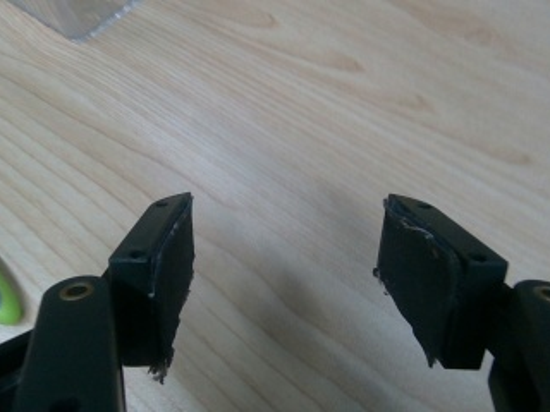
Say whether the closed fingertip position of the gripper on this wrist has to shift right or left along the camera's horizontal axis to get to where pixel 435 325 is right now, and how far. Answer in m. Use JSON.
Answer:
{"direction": "right", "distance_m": 0.031}

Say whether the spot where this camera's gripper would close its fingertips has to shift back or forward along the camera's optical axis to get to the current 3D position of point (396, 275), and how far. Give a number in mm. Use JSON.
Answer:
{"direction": "back", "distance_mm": 19}

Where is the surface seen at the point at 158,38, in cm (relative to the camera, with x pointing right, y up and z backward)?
(-5.7, 8.2, -18.0)

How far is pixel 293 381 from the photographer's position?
0.123 m

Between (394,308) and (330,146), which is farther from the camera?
(330,146)

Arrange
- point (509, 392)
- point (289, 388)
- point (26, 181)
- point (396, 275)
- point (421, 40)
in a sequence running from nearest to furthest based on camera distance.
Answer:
point (509, 392) < point (396, 275) < point (289, 388) < point (26, 181) < point (421, 40)

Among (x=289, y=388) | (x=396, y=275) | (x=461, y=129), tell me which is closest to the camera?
(x=396, y=275)

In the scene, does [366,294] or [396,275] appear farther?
[366,294]

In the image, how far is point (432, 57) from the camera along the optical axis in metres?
0.190

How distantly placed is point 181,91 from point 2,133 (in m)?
0.078

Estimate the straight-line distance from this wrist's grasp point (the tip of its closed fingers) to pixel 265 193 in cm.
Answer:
4.0

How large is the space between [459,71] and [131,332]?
0.189 meters

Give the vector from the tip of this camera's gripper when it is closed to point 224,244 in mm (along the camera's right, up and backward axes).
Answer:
(-20, -8, -27)

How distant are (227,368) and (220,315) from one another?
0.057 ft

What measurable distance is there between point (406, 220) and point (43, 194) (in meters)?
0.132

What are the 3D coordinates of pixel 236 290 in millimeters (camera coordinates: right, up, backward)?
(-14, -30, -133)

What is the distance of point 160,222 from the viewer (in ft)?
0.270

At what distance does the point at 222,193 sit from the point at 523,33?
0.181m

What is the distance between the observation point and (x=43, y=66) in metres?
0.167

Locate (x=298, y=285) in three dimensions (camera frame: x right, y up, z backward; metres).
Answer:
(0.008, -0.029, -0.136)

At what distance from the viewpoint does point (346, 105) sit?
0.172 meters

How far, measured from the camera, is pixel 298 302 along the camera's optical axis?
13.4 centimetres

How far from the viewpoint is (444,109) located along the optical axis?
17.7cm

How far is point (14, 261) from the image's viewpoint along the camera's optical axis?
12.9 centimetres

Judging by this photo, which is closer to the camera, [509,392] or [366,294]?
[509,392]

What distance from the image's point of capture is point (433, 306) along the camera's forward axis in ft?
0.258

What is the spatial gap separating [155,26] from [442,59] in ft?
0.471
